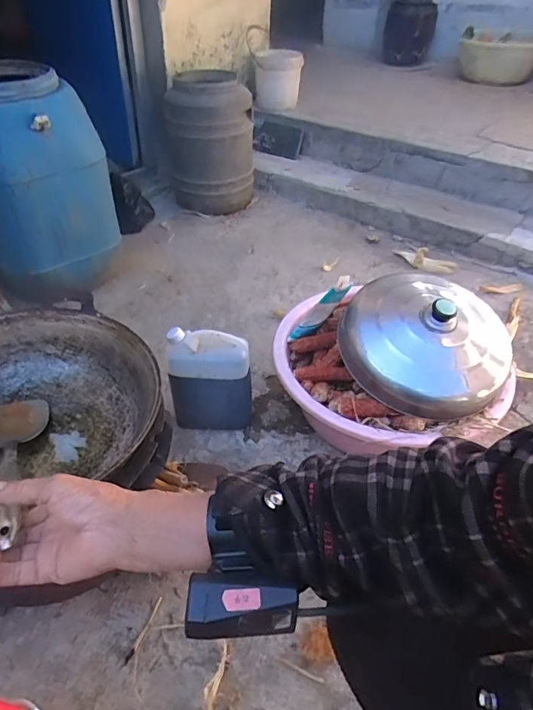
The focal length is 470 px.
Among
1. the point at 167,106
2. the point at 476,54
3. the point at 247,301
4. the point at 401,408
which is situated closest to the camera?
the point at 401,408

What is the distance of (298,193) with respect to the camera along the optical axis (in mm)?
1827

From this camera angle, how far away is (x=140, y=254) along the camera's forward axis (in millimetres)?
1494

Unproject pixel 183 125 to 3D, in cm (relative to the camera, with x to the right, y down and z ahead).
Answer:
(-26.9, -74.6, 151.1)

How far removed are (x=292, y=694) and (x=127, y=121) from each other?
1.837 m

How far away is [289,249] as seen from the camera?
1.565m

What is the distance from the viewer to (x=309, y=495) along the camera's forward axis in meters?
0.304

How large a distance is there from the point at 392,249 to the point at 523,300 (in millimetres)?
426

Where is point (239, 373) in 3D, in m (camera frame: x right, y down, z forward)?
(-0.051, 0.034, 0.876)

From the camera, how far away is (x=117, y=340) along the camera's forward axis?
0.660m

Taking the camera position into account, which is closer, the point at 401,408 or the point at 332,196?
the point at 401,408

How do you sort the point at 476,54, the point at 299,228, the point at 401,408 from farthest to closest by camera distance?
the point at 476,54 → the point at 299,228 → the point at 401,408

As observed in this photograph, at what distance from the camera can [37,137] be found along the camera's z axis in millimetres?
1001

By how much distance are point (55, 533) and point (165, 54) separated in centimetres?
171.1

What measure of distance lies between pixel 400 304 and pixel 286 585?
0.678m

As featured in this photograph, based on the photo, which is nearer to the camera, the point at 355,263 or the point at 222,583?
the point at 222,583

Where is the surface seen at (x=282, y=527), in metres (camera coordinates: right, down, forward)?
(0.010, 0.110, 0.300)

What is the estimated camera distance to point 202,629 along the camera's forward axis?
28.0 centimetres

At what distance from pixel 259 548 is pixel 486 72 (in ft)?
8.485

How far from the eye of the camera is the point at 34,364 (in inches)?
26.95

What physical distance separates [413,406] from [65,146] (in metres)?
0.935

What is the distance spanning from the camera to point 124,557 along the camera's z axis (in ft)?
1.065

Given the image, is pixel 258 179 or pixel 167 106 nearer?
pixel 167 106
